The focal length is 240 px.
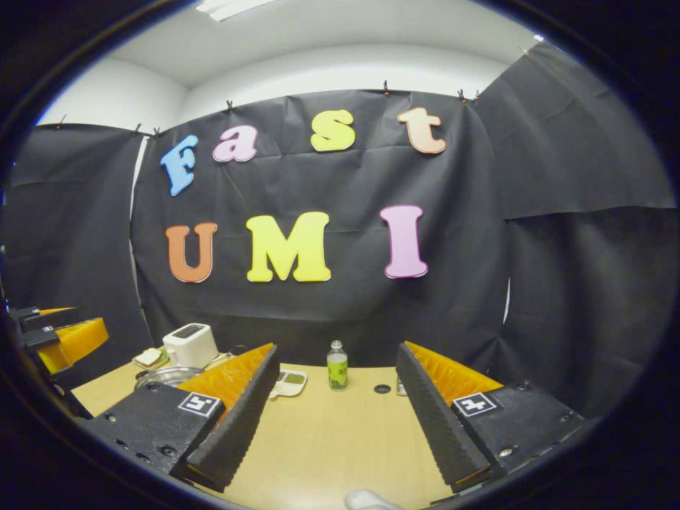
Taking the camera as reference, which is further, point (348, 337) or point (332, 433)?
point (348, 337)

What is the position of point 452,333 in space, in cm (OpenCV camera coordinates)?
(46.9, 36.6, 82.8)

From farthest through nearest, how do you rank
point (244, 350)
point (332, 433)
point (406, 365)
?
point (244, 350) > point (332, 433) > point (406, 365)

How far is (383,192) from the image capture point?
2.904ft

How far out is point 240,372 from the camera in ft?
0.337

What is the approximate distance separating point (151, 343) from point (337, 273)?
120.3 centimetres

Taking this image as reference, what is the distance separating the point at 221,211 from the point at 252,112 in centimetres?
63.6

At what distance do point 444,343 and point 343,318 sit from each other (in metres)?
0.451

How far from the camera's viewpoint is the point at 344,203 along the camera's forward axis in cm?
90.9

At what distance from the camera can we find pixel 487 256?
810 millimetres

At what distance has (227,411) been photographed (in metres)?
0.068

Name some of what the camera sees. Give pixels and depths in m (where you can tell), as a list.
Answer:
- pot [166,375]
- wooden table [335,440]
- green bottle [337,366]: 0.605 m

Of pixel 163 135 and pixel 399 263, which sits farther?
pixel 163 135

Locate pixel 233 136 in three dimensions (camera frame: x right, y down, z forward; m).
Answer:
(-0.530, -0.679, 0.925)

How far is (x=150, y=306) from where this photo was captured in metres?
0.921

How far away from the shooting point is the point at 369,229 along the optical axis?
2.914 feet

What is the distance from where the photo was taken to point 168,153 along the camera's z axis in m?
0.942

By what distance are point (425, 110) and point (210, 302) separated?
4.712 ft
